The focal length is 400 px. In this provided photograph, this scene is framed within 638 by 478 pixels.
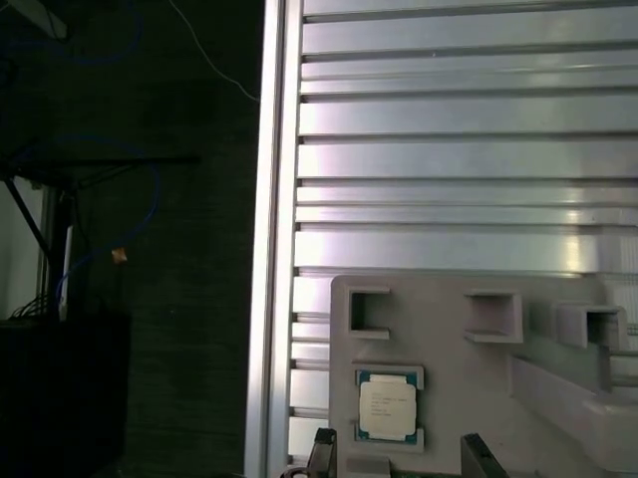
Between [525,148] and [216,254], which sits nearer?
[525,148]

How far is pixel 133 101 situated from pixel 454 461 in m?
1.37

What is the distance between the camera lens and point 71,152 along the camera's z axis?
1288mm

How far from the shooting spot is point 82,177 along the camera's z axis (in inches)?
48.98

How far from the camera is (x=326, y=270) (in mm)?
344

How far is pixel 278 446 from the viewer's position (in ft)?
1.10

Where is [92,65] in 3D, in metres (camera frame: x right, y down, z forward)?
(-0.766, -0.598, 1.302)

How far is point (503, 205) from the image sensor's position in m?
0.34

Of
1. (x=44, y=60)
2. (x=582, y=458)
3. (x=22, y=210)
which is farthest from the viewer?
(x=44, y=60)

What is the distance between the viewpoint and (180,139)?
1257 millimetres

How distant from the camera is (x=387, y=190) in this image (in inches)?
13.41

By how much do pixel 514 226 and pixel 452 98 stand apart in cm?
12.5

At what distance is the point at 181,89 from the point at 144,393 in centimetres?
96.9

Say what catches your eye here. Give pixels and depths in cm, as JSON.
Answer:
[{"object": "slatted metal table", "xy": [449, 160], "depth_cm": 34.0}, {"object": "grey fixture tray", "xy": [469, 382], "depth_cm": 33.0}, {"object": "cpu", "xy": [388, 404], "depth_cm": 32.3}]

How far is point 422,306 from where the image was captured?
0.33 meters

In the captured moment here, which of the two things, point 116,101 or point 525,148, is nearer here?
point 525,148

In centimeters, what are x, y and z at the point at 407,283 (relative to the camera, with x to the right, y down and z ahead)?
(7.2, 3.3, 33.4)

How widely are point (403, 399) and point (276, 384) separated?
0.11 metres
